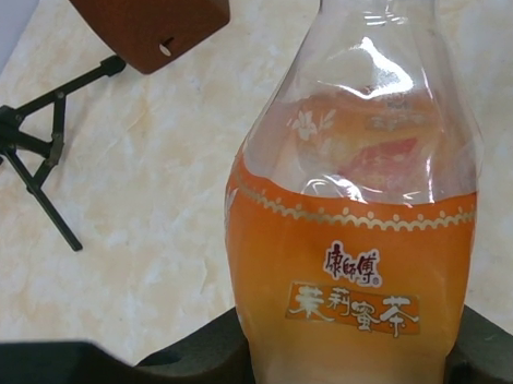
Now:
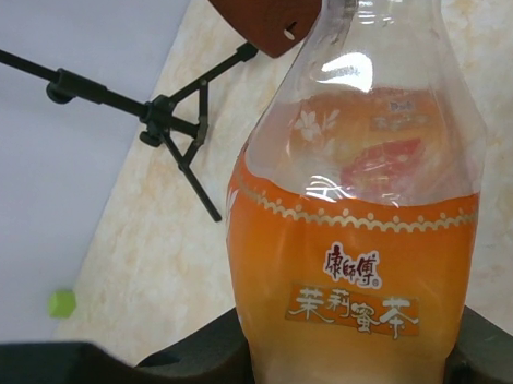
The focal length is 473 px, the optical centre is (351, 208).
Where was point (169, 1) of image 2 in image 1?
[9, 5]
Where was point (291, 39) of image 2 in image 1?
[167, 55]
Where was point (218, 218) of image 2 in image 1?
[78, 247]
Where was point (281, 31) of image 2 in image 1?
[155, 46]
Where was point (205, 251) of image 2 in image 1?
[61, 286]
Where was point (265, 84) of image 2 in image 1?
[136, 101]
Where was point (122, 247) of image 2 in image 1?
out of view
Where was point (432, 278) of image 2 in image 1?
moved
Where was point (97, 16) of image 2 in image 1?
out of view
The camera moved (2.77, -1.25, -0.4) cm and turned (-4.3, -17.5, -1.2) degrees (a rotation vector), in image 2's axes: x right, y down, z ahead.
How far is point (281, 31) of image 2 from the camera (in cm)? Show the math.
In image 1: (155, 46)
Lens distortion: small
Without the rotation = (155, 46) rotated by (4.3, 17.5, 1.2) degrees = (310, 16)
Disparity in x = 310 − 281 = 29 px
Pixels from centre = 310 − 351 = -41 px
Depth = (focal length × move right − pixels from centre × move ahead) ÷ disparity = (473 × 2.77 − (-41) × (-0.4)) ÷ 29 = (1310.21 − 16.4) ÷ 29 = 1293.81 ÷ 29 = 44.6 cm
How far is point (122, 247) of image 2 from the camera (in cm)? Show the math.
In image 1: out of view, so can't triangulate
Depth ≈ 58.8 cm
